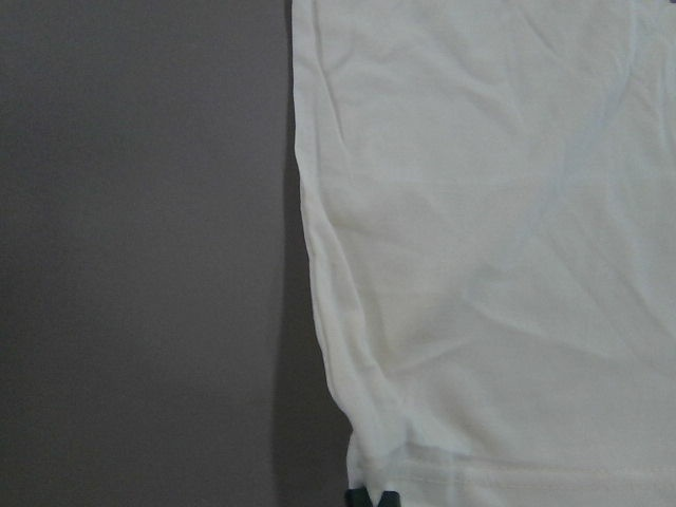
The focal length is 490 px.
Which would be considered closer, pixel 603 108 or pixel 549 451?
pixel 549 451

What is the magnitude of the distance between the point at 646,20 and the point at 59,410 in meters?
0.297

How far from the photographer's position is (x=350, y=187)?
0.203 m

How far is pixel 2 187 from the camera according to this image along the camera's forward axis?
189 mm

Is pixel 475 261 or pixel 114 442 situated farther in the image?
pixel 475 261

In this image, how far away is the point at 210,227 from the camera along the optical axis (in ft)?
0.640

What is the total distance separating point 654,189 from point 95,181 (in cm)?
23.7

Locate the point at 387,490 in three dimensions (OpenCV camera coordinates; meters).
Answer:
(0.017, 0.082, 0.172)

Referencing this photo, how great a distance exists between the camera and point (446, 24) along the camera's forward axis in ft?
0.719

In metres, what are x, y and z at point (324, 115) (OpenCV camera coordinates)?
(-0.006, -0.059, 0.207)

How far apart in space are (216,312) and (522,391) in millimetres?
126

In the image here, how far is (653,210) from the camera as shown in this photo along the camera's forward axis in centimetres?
21.6

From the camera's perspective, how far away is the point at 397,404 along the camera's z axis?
18.8 cm

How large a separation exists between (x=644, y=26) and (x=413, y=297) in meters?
0.166

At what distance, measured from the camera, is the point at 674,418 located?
0.667 feet

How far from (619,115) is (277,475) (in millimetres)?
212

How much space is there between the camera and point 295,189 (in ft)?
0.660

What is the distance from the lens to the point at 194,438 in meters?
0.183

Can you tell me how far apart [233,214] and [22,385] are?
99mm

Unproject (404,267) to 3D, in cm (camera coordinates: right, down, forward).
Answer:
(2.7, 0.5, 20.0)
